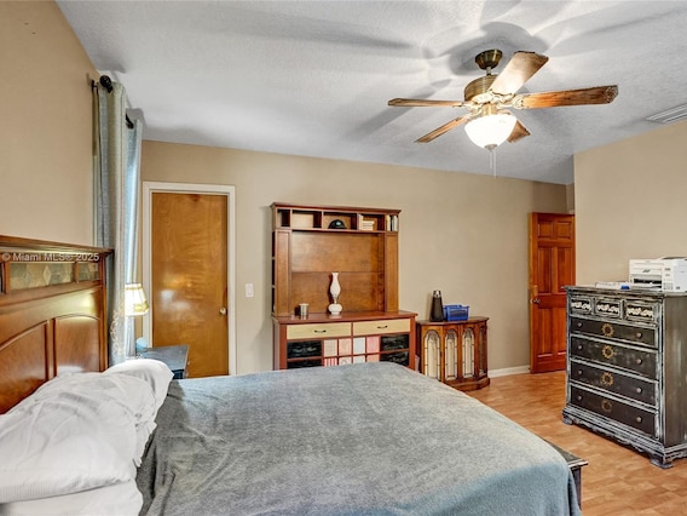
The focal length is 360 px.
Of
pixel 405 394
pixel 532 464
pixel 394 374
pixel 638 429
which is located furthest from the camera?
pixel 638 429

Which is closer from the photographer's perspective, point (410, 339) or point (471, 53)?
point (471, 53)

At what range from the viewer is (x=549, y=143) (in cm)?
355

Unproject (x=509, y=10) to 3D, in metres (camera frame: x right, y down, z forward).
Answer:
(0.76, -1.13, 1.69)

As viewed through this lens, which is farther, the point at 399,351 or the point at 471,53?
the point at 399,351

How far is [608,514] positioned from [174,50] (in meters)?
3.60

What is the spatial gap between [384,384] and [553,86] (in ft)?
7.10

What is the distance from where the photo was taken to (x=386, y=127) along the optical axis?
312cm

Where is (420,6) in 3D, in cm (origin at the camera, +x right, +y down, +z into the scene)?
(35, -114, 167)

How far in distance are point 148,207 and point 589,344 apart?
416 centimetres

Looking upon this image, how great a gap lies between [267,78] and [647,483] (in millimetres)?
3597

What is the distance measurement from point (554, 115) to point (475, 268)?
217cm

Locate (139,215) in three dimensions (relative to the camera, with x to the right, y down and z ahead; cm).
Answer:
(-191, -40, 334)

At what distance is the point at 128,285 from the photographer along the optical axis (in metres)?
2.56

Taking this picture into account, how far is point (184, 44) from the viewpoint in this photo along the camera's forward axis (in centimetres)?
193

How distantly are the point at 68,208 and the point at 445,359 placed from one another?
3.81m

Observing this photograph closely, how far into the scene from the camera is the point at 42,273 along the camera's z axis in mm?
1345

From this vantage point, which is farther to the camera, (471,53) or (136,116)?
(136,116)

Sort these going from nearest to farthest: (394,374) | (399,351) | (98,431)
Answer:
(98,431)
(394,374)
(399,351)

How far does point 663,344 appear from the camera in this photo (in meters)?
2.71

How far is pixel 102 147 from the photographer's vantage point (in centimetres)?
214

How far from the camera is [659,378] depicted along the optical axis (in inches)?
107

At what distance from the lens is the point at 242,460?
4.13 ft
